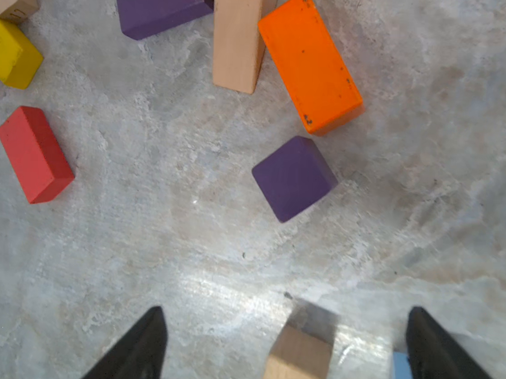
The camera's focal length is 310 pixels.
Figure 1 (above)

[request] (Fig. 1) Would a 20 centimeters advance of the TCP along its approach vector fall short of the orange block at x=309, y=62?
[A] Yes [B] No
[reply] [B] No
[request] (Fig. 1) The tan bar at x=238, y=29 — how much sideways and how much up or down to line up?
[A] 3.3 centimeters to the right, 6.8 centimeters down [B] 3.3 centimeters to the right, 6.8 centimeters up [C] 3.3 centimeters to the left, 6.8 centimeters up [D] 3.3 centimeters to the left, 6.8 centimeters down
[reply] [C] 3.3 centimeters to the left, 6.8 centimeters up
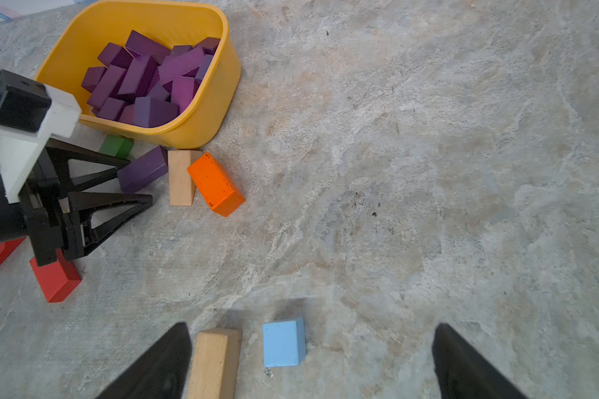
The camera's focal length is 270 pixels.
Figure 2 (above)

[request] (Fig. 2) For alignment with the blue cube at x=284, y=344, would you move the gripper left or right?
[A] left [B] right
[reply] [A] left
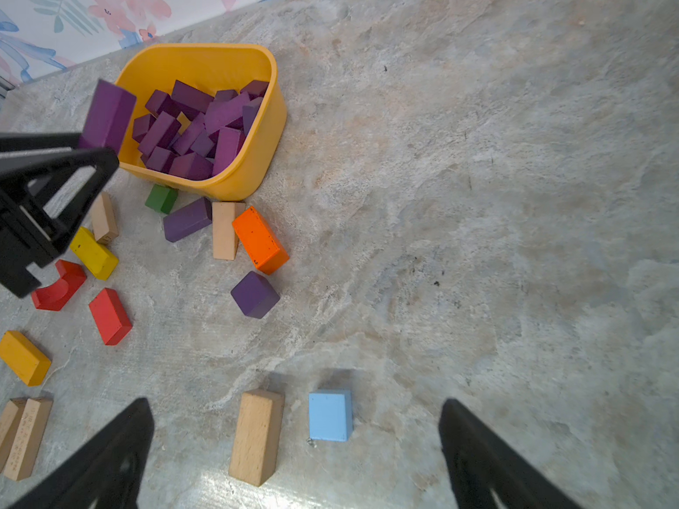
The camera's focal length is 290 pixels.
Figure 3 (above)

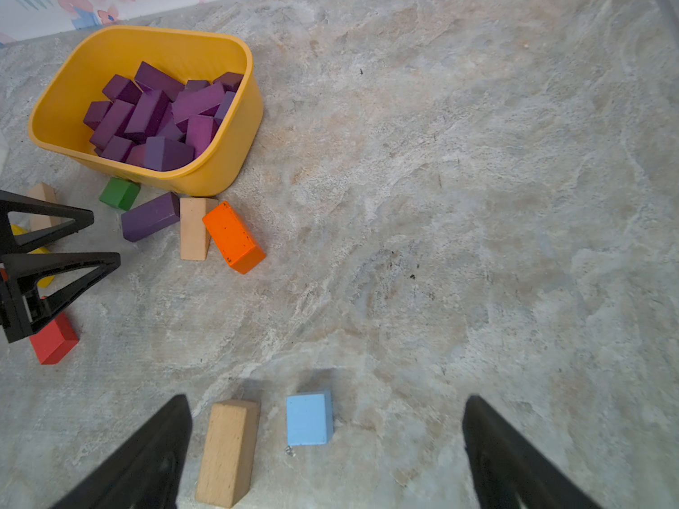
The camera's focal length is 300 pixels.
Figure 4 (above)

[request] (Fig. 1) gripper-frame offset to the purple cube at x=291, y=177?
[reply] 0.2 centimeters to the left, 0.8 centimeters up, 6.8 centimeters forward
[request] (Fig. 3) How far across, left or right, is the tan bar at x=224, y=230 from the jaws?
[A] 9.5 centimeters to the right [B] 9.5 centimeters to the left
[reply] [B] 9.5 centimeters to the left
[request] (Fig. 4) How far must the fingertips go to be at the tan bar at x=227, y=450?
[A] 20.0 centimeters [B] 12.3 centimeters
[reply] [A] 20.0 centimeters
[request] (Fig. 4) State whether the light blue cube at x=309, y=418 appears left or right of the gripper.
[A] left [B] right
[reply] [A] left
